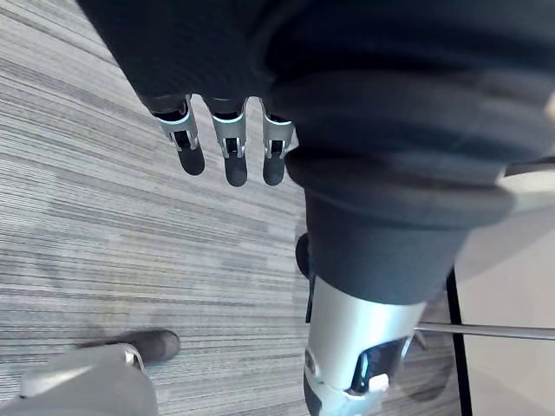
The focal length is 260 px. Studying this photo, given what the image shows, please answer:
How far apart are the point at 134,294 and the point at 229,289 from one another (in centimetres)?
19.5

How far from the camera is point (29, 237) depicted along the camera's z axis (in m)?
0.434

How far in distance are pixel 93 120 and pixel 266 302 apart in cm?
54.9

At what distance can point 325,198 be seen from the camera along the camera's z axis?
6.4 centimetres

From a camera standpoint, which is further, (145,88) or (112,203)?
(112,203)

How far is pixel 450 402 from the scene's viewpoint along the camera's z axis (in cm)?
112.1

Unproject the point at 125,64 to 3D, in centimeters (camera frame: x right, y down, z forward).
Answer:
(-4.6, -4.4, 7.6)

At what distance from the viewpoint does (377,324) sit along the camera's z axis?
0.071 meters

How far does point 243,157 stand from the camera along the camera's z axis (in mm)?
184

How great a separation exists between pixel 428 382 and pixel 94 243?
124.1cm

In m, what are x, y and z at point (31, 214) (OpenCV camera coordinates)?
(-0.425, -0.003, 0.441)

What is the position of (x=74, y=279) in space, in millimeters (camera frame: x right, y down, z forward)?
(-367, 111, 459)

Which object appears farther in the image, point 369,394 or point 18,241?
point 18,241

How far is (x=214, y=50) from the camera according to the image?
0.063 metres

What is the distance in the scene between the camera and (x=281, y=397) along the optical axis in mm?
651

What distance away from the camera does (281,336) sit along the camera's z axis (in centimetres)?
68.1

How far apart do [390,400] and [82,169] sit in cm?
108.7

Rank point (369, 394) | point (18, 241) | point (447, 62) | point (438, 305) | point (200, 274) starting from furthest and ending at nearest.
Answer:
point (438, 305) → point (200, 274) → point (18, 241) → point (369, 394) → point (447, 62)

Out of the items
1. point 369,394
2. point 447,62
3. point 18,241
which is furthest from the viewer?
point 18,241

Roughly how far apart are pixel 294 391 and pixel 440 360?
819 millimetres

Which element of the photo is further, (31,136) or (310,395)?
(31,136)

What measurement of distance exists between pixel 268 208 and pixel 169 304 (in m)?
0.336

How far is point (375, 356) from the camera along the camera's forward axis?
7.6 cm
